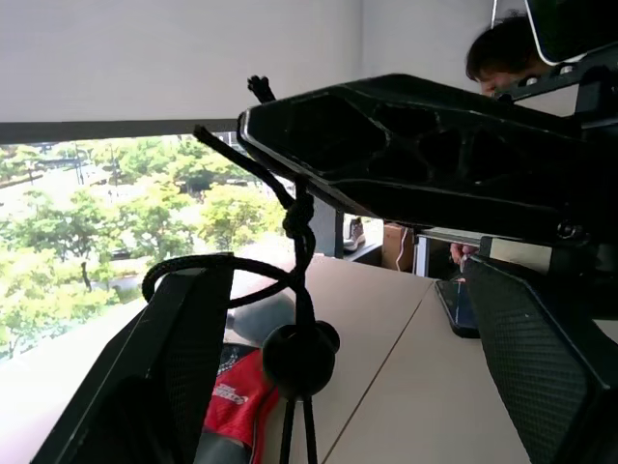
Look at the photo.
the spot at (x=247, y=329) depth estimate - 44.3 centimetres.
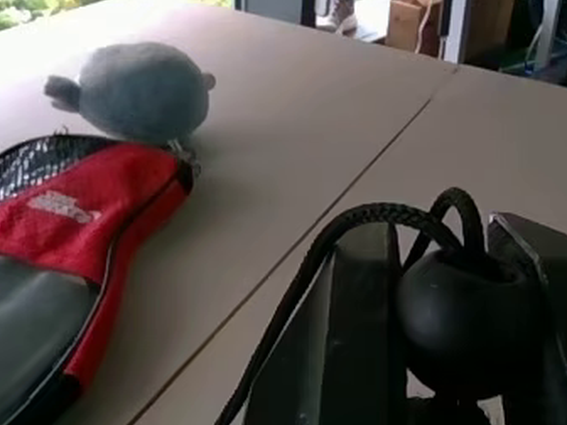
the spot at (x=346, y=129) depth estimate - 49.5 centimetres.
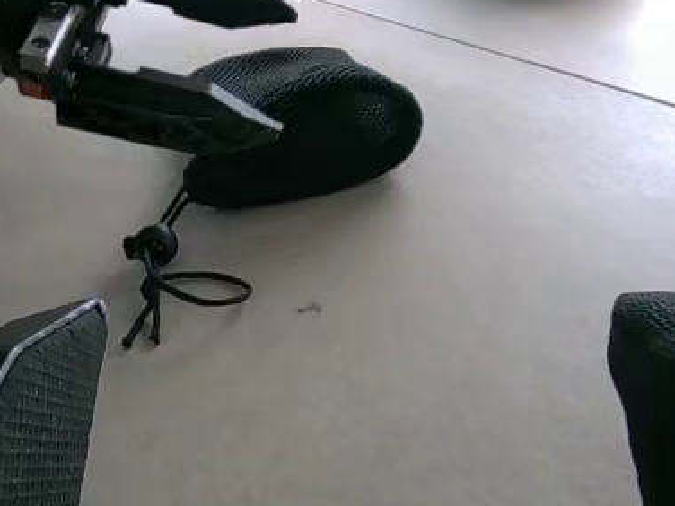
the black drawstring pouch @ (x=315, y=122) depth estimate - 28.4 centimetres.
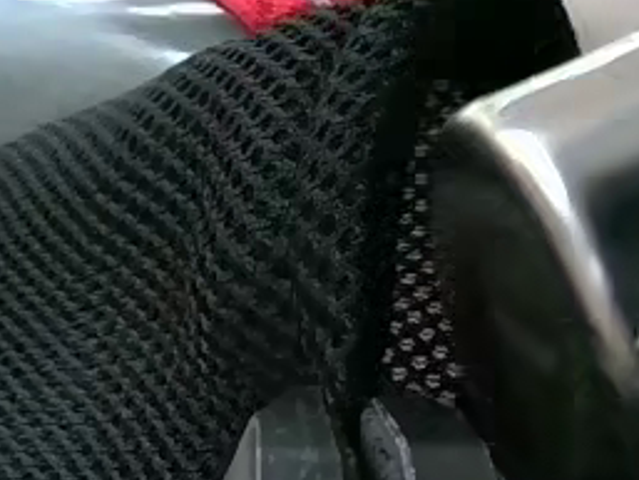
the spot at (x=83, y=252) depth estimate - 13.8 centimetres.
